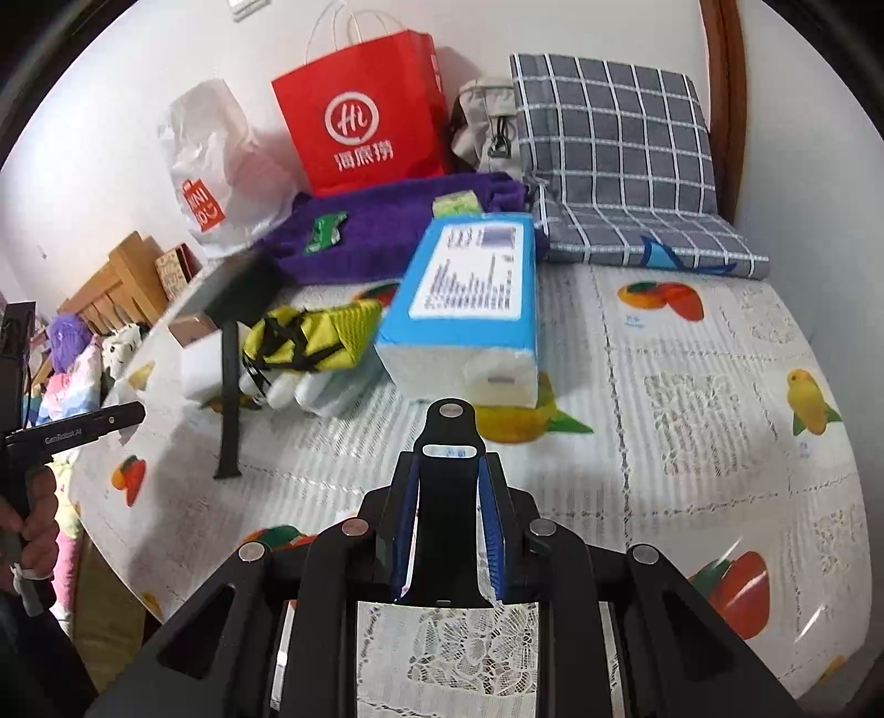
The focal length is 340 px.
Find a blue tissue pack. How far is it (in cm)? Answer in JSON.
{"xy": [458, 327], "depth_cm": 18.1}
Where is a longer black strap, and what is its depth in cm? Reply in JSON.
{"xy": [228, 464], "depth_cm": 21.4}
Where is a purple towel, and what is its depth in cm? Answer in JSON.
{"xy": [388, 217], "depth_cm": 43.2}
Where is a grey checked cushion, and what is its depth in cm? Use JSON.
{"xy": [612, 138], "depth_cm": 30.1}
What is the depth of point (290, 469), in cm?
20.6
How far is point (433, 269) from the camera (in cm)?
22.1
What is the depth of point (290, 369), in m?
0.21
